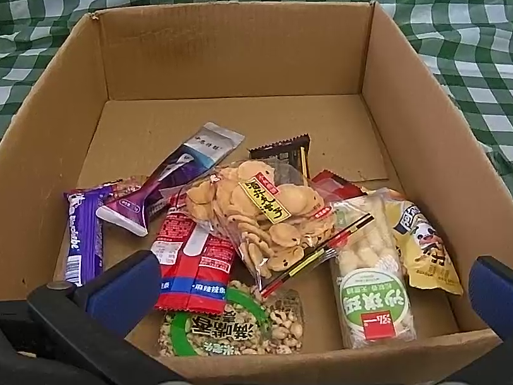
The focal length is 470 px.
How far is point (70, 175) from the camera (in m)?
0.351
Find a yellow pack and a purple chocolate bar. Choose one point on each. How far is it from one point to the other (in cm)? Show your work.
Yellow pack: pixel (424, 254), depth ≈ 28.1 cm
Purple chocolate bar: pixel (83, 236), depth ≈ 28.2 cm
Gap in the image plane ≈ 22.1 cm
Depth gap = 28.2 − 28.1 = 0.1 cm
Total distance = √(gap in the image plane² + depth gap²) = √(22.1² + 0.1²) = 22.1 cm
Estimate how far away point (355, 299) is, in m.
0.259
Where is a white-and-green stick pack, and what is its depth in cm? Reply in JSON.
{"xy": [374, 291], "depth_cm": 26.4}
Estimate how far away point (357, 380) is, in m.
0.181
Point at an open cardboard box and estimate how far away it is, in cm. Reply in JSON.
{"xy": [395, 75], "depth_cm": 39.0}
